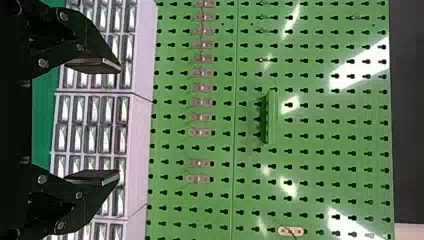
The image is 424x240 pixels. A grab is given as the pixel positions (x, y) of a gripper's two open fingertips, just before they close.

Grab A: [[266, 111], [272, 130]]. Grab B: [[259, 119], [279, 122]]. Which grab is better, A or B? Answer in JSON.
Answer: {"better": "B", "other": "too_narrow"}

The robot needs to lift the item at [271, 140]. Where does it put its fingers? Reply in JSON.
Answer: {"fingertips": [[262, 117], [276, 118]]}

